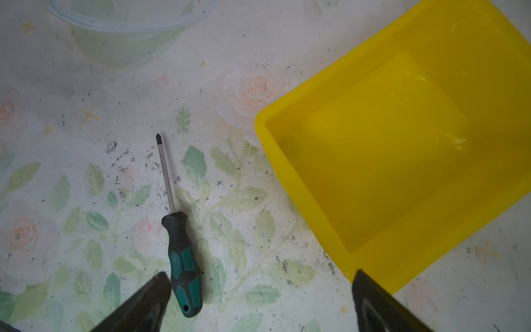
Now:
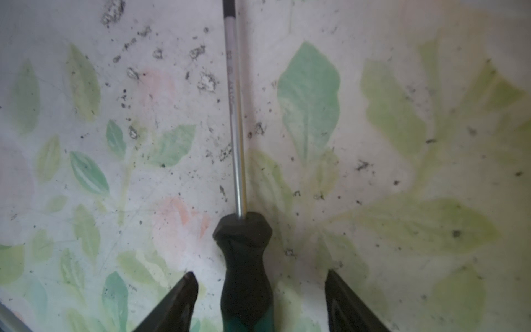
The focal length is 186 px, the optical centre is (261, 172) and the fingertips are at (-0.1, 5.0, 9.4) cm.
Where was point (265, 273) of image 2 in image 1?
[186, 233]
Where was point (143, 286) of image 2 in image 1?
[129, 275]
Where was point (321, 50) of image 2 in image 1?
[195, 147]
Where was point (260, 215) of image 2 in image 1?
[182, 212]
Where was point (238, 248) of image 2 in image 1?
[172, 223]
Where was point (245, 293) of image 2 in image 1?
[176, 241]
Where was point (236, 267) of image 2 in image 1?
[171, 231]
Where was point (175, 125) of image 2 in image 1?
[142, 186]
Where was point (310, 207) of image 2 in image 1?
[203, 204]
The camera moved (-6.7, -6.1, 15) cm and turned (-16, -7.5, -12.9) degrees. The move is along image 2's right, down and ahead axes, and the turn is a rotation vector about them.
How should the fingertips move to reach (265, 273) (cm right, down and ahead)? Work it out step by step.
Same point in image 1: (186, 233)
Lens distortion: small
Without the rotation = (186, 233) rotated by (16, 7.5, 12.9) degrees = (210, 164)
Shift in y = 164 − 273 = -109 px
Pixels from centre = 164 − 172 = -8 px
Depth = (focal length × move down − pixels from centre × move ahead) / shift = (186 × (-6.1) − (-8) × 15) / (-109) = (-1134.6 − (-120)) / (-109) = -1014.6 / (-109) = 9.3 cm
Right of the camera ≈ 0.2 cm
Down from the camera ≈ 4.7 cm
From the fingertips = (right, down, depth) − fingertips = (0.2, 4.7, 9.3) − (-0.1, 5.0, 9.4) = (0.3, -0.3, -0.1) cm
If I closed now, would that point be between the fingertips? yes
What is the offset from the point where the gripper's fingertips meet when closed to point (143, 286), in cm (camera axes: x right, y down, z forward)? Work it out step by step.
Same point in image 1: (129, 275)
Lens distortion: small
Without the rotation = (129, 275) rotated by (16, 7.5, 12.9) degrees = (160, 186)
Shift in y = 186 − 286 = -100 px
Pixels from centre = 186 − 172 = 14 px
Depth = (focal length × move down − pixels from centre × move ahead) / shift = (186 × (-6.1) − 14 × 15) / (-100) = (-1134.6 − 210) / (-100) = -1344.6 / (-100) = 13.4 cm
Right of the camera ≈ -8.5 cm
Down from the camera ≈ 7.7 cm
From the fingertips = (right, down, depth) − fingertips = (-8.5, 7.7, 13.4) − (-0.1, 5.0, 9.4) = (-8.4, 2.7, 4.0) cm
If I closed now, would that point be between the fingertips? no
